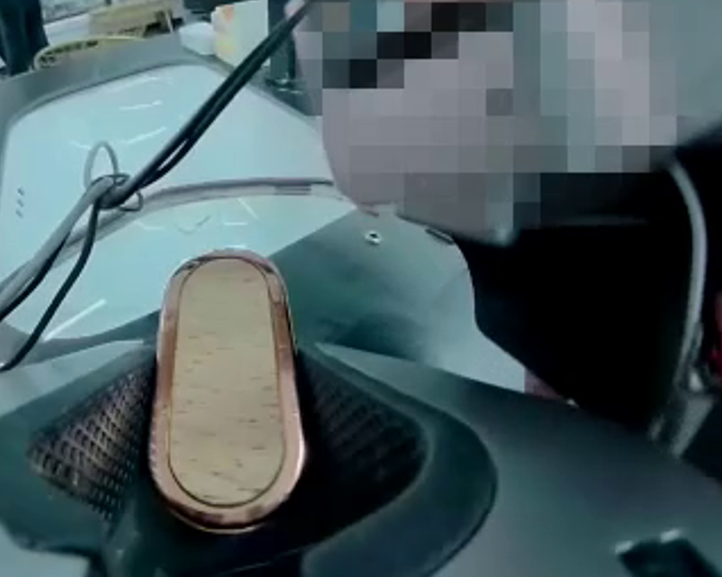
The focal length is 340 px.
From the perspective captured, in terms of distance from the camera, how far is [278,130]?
0.997ft

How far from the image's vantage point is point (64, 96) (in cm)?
30.9

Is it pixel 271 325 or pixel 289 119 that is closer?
pixel 271 325

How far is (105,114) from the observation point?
301 millimetres

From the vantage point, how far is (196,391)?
88 millimetres

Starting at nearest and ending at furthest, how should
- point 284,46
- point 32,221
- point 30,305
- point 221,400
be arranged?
point 221,400, point 30,305, point 32,221, point 284,46

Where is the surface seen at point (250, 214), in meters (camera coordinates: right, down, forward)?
(-0.070, -0.046, 0.213)

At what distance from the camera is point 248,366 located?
0.318 feet

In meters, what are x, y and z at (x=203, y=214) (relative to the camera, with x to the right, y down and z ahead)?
(-0.100, -0.045, 0.203)

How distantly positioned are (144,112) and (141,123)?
3.2 centimetres

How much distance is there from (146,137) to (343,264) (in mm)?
261

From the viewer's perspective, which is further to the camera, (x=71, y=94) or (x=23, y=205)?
(x=71, y=94)

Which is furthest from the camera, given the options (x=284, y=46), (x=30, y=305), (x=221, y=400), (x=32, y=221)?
(x=284, y=46)

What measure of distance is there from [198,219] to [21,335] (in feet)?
0.420

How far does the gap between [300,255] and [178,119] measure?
257mm

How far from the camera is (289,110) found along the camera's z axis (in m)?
0.324

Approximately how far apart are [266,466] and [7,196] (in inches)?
12.73

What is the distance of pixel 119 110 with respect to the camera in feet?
1.020

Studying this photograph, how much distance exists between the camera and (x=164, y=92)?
0.349 m

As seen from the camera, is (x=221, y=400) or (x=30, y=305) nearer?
(x=221, y=400)

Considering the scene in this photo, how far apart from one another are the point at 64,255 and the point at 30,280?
26 mm

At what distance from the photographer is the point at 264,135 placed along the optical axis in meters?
0.297

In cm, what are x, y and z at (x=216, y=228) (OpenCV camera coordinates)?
(-8.8, -3.5, 20.0)
